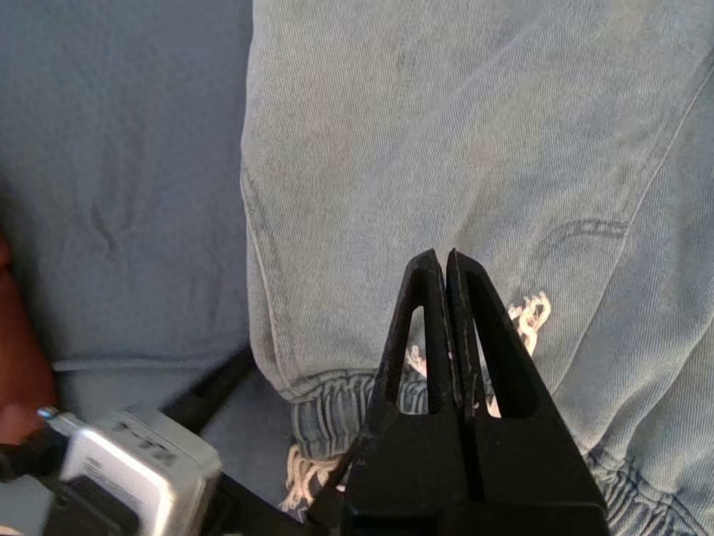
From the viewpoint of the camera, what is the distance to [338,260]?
26.7cm

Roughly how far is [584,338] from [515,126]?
11.2cm

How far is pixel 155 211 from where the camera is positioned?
29.2cm

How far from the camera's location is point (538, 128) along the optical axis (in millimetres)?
235

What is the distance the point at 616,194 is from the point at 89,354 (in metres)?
0.32

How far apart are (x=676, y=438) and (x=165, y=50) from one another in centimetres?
33.9

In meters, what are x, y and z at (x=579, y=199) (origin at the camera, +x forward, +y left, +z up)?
(0.230, -0.112, 0.034)

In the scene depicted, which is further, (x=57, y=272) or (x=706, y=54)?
(x=57, y=272)

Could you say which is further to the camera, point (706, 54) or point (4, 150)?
point (4, 150)

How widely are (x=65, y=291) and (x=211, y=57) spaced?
0.17 m

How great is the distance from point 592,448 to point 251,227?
0.21 metres

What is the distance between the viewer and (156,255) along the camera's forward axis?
0.970 ft

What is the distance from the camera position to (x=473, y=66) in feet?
0.79

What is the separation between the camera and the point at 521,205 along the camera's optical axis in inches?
9.38

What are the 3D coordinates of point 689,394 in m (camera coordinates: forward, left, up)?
(0.213, -0.159, -0.061)

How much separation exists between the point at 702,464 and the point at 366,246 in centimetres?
20.2

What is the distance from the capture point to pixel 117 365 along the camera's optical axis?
30.6cm

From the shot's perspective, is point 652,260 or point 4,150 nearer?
point 652,260

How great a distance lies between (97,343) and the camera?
1.012 ft

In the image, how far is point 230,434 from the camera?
0.30 m

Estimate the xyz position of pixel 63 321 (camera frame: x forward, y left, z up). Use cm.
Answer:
(30.9, 17.9, -3.3)
